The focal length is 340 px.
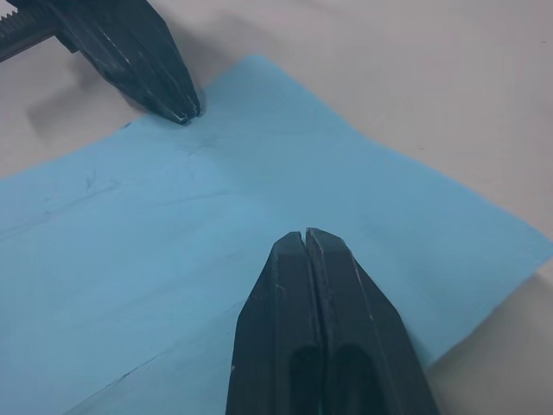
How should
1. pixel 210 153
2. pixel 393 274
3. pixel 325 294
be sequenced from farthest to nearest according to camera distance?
pixel 210 153, pixel 393 274, pixel 325 294

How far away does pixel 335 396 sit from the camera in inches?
2.37

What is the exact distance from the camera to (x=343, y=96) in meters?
0.142

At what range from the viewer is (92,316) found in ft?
0.317

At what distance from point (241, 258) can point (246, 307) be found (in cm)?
3.7

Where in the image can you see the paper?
[155, 250]

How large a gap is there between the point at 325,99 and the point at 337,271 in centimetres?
9.2

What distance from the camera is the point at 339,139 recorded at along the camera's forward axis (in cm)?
13.0

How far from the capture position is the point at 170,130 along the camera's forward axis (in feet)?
0.460

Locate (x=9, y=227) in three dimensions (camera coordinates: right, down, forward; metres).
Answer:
(-0.095, 0.008, 0.119)

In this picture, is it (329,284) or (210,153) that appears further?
(210,153)

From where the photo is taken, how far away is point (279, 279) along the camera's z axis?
0.225ft

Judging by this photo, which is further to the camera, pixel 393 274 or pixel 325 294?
pixel 393 274

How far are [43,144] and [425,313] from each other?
161 millimetres

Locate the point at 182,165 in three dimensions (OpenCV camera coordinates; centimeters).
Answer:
(-3.6, -1.5, 12.9)

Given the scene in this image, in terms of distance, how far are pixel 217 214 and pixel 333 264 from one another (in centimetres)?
5.5

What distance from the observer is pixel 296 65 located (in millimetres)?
156

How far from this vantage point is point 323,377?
0.198 feet
